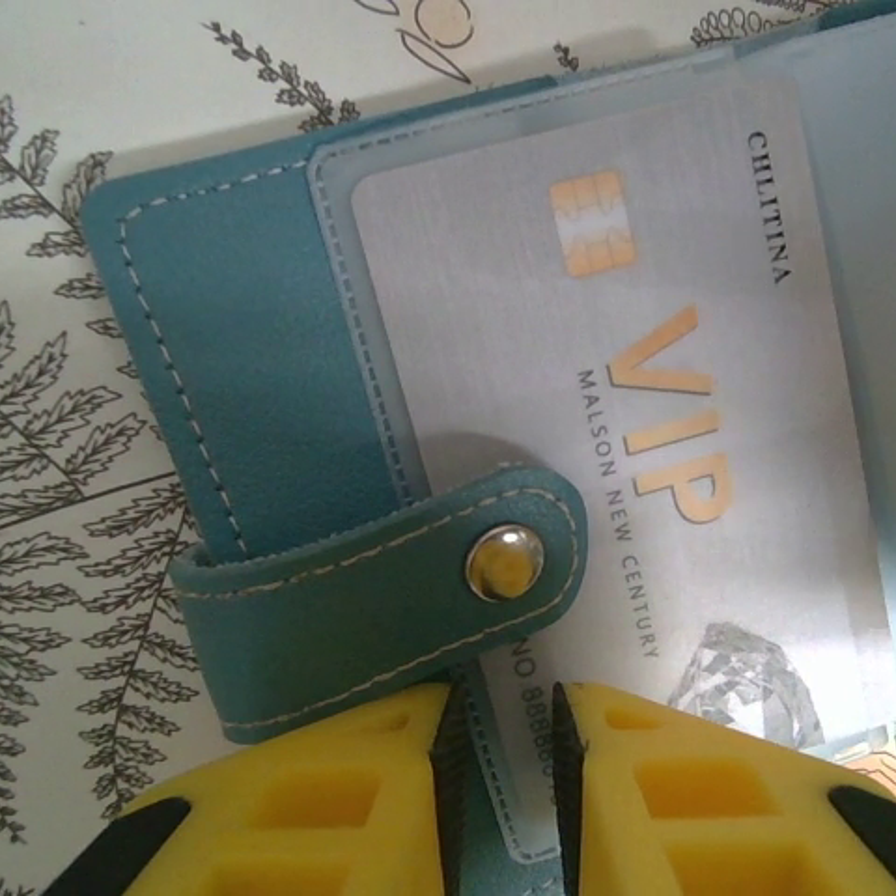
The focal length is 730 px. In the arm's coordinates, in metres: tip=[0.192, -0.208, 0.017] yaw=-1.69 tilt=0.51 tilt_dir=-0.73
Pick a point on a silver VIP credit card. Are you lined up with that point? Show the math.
Silver VIP credit card: pixel (639, 318)
Where the gripper would land: (509, 715)
Gap right in the image: about 0.016 m
Gap up in the image: about 0.050 m
Image right, in the arm's axes = (cos(yaw), sin(yaw)) = (cos(-1.69), sin(-1.69)) = (-0.119, -0.993)
Image up, in the arm's axes = (-sin(yaw), cos(yaw)) = (0.993, -0.119)
Move = gap right * image right + gap up * image up = 0.016 * (-0.119, -0.993) + 0.050 * (0.993, -0.119) = (0.048, -0.022) m
New position = tip + move = (0.192, -0.208) + (0.048, -0.022) = (0.240, -0.230) m
Length of the move = sqrt(0.048^2 + (-0.022)^2) = 0.053 m
Lined up (within 0.02 m)? 0.053 >= 0.02, so no
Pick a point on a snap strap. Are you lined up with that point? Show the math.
Snap strap: pixel (396, 607)
Where the gripper would land: (509, 715)
Gap right in the image: about -0.015 m
Gap up in the image: about 0.017 m
Image right, in the arm's axes = (cos(yaw), sin(yaw)) = (cos(-1.69), sin(-1.69)) = (-0.119, -0.993)
Image up, in the arm's axes = (-sin(yaw), cos(yaw)) = (0.993, -0.119)
Move = gap right * image right + gap up * image up = -0.015 * (-0.119, -0.993) + 0.017 * (0.993, -0.119) = (0.019, 0.013) m
New position = tip + move = (0.192, -0.208) + (0.019, 0.013) = (0.211, -0.195) m
Length of the move = sqrt(0.019^2 + 0.013^2) = 0.023 m
Lined up (within 0.02 m)? 0.023 >= 0.02, so no
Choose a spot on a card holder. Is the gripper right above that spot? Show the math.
Card holder: pixel (247, 374)
Where the gripper would land: (509, 715)
Gap right in the image: about -0.030 m
Gap up in the image: about 0.044 m
Image right, in the arm's axes = (cos(yaw), sin(yaw)) = (cos(-1.69), sin(-1.69)) = (-0.119, -0.993)
Image up, in the arm's axes = (-sin(yaw), cos(yaw)) = (0.993, -0.119)
Move = gap right * image right + gap up * image up = -0.030 * (-0.119, -0.993) + 0.044 * (0.993, -0.119) = (0.047, 0.025) m
New position = tip + move = (0.192, -0.208) + (0.047, 0.025) = (0.239, -0.183) m
Length of the move = sqrt(0.047^2 + 0.025^2) = 0.053 m
Lined up (within 0.02 m)? 0.053 >= 0.02, so no
